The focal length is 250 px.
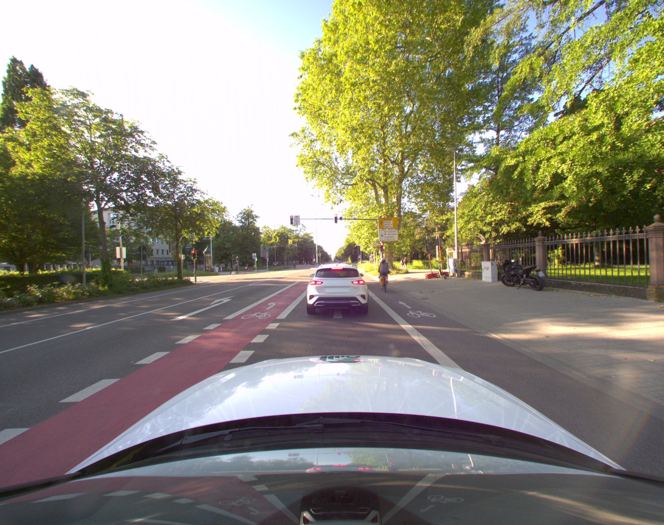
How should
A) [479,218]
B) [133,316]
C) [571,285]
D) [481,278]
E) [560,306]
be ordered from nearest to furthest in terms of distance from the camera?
[560,306], [133,316], [571,285], [481,278], [479,218]

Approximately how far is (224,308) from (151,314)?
6.76 feet

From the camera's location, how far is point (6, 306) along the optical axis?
10.0 m

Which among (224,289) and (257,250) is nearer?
(224,289)

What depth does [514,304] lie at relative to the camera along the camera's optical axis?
749 cm

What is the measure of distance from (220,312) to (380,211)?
1882 cm

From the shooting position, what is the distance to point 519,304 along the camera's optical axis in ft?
24.2

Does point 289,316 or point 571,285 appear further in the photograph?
point 571,285

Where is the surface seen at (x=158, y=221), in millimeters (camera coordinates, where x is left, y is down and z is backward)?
(13744, -3022, -19222)

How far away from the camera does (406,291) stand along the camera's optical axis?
12.4m

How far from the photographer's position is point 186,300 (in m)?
10.8

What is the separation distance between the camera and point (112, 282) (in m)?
14.9

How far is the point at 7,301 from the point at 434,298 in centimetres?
1744

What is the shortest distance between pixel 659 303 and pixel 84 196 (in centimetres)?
2325

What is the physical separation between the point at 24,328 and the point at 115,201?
29.4 feet

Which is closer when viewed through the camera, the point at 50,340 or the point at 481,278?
the point at 50,340

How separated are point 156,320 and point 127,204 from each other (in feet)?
37.3

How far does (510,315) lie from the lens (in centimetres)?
642

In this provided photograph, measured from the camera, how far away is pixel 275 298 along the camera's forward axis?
35.5ft

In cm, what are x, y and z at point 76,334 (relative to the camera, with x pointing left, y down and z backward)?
(595, 166, -569)

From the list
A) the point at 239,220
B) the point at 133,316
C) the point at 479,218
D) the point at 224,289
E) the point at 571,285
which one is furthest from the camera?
the point at 239,220

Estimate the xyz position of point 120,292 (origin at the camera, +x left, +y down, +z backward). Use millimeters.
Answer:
(12887, 1851, -14793)

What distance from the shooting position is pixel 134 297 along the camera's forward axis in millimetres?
13480
